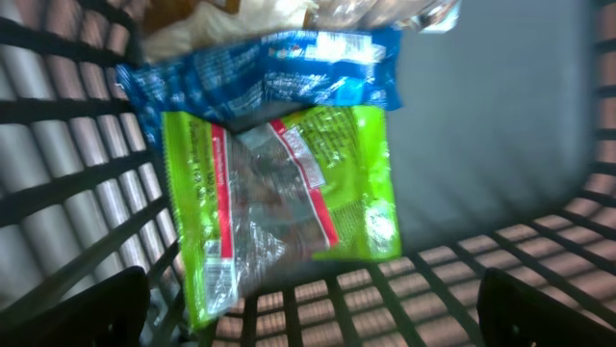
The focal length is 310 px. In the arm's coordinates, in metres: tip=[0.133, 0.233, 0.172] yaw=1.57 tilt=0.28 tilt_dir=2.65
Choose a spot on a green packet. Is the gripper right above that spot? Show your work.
Green packet: pixel (288, 208)
Where the gripper would land: (282, 185)
Gap right in the image ≈ 0.003 m
Gap up in the image ≈ -0.016 m
Image right, in the arm's axes = (cos(yaw), sin(yaw)) = (cos(1.57), sin(1.57)) = (0.001, 1.000)
Image up, in the arm's axes = (-sin(yaw), cos(yaw)) = (-1.000, 0.001)
Move = gap right × image right + gap up × image up = 0.003 × (0.001, 1.000) + (-0.016) × (-1.000, 0.001) = (0.016, 0.003) m
Goal = tip + move = (0.133, 0.233) + (0.016, 0.003) = (0.149, 0.236) m
Distance to move = √(0.016² + 0.003²) = 0.016 m
Lined up (within 0.02 m)? 0.016 < 0.02, so yes
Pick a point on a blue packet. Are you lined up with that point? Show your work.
Blue packet: pixel (279, 82)
Where the gripper would land: (282, 185)
Gap right in the image ≈ -0.002 m
Gap up in the image ≈ 0.070 m
Image right, in the arm's axes = (cos(yaw), sin(yaw)) = (cos(1.57), sin(1.57)) = (0.001, 1.000)
Image up, in the arm's axes = (-sin(yaw), cos(yaw)) = (-1.000, 0.001)
Move = gap right × image right + gap up × image up = -0.002 × (0.001, 1.000) + 0.070 × (-1.000, 0.001) = (-0.070, -0.002) m
Goal = tip + move = (0.133, 0.233) + (-0.070, -0.002) = (0.063, 0.231) m
Distance to move = √((-0.070)² + (-0.002)²) = 0.070 m
Lined up (within 0.02 m)? 0.070 ≥ 0.02, so no
